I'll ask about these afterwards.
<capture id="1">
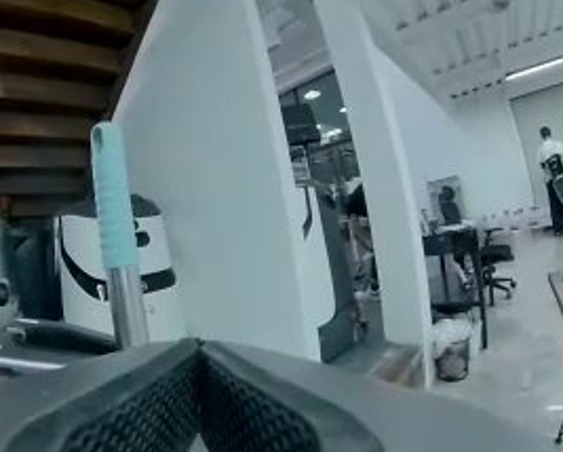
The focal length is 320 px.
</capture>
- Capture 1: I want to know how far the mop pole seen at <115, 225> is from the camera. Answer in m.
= 0.18
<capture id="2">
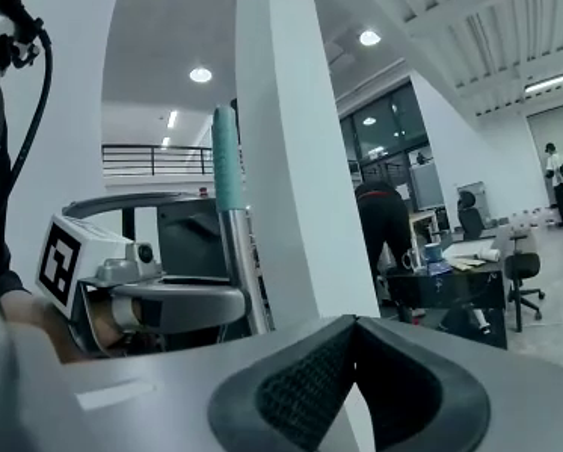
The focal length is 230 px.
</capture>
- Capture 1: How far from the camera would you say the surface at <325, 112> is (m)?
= 8.41
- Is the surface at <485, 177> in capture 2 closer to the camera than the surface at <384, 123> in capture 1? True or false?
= False
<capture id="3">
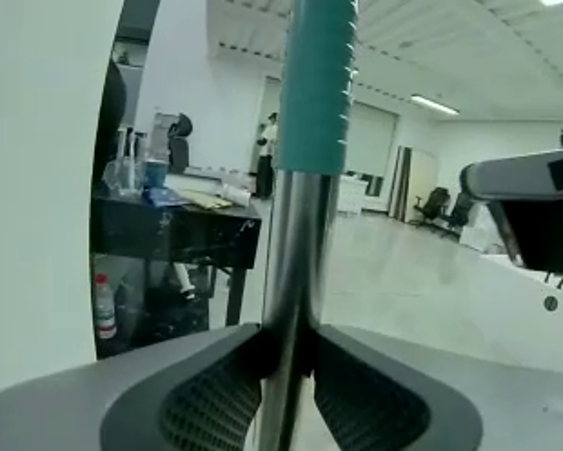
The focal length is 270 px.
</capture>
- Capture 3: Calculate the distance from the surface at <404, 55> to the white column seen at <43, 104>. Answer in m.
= 4.51
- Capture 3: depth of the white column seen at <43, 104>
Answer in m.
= 0.15
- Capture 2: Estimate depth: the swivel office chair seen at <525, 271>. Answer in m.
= 1.08
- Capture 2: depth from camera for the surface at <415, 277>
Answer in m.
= 0.83
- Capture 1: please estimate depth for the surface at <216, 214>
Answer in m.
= 1.53
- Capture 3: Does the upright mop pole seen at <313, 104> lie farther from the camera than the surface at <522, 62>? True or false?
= False
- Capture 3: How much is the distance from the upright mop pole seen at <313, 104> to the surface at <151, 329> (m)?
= 1.06
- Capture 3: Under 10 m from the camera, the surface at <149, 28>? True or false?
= True
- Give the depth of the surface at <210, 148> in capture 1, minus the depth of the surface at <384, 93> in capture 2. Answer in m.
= -4.23
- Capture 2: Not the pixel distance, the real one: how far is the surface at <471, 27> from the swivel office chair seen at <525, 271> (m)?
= 2.58
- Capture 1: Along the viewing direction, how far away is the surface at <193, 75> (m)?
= 1.53
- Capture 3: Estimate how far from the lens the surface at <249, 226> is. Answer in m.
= 0.73
